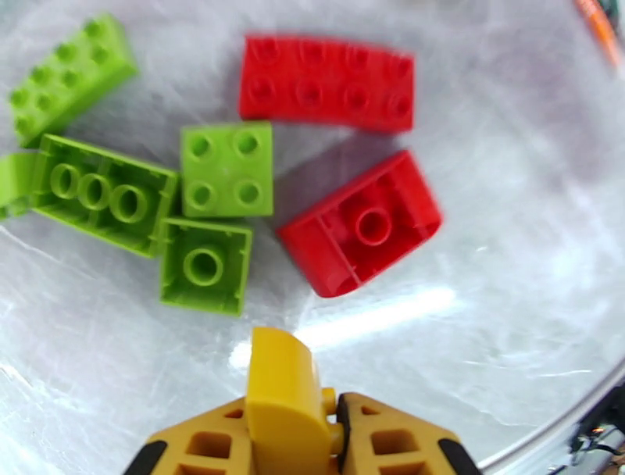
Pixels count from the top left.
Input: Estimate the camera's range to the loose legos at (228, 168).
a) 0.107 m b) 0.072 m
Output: a
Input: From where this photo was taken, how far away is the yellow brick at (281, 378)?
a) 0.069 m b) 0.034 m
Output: a
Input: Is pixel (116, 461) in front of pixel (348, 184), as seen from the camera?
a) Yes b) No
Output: b
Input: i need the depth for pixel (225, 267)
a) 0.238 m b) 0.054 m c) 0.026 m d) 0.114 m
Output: d
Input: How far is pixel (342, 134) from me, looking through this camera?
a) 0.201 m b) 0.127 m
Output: b
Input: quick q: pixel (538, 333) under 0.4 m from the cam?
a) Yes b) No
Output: a
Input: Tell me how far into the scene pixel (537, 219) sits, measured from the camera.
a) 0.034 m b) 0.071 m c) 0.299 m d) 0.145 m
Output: d
